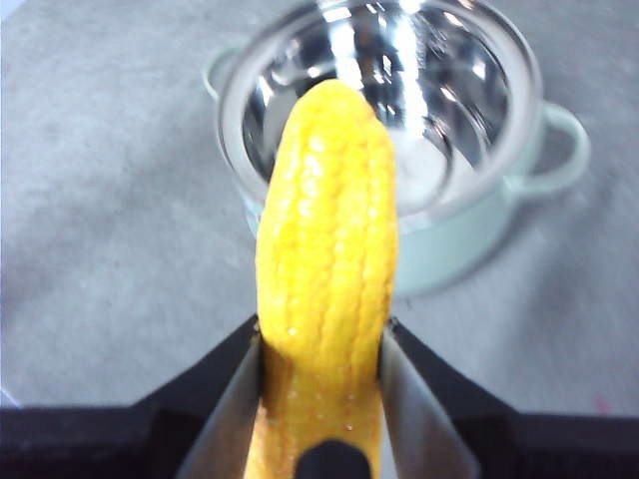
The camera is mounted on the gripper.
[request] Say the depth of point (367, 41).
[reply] It's 0.404 metres away.
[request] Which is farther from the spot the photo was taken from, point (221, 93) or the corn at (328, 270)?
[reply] Point (221, 93).
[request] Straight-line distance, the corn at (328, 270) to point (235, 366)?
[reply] Roughly 0.030 metres in a straight line.
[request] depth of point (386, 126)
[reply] It's 0.450 metres away.
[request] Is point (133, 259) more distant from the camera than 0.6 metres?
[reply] No.
